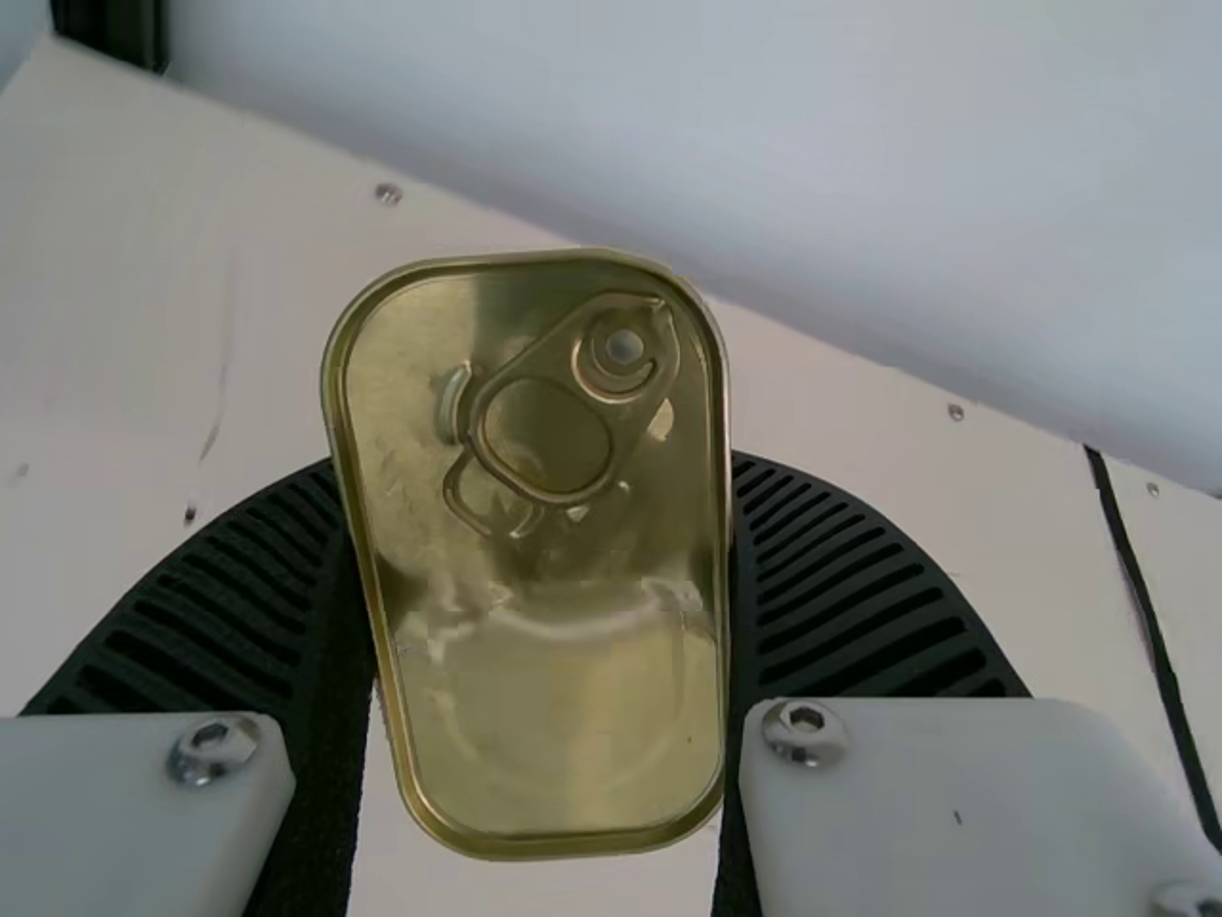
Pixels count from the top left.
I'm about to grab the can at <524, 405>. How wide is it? I'd put it at 2.0 in.
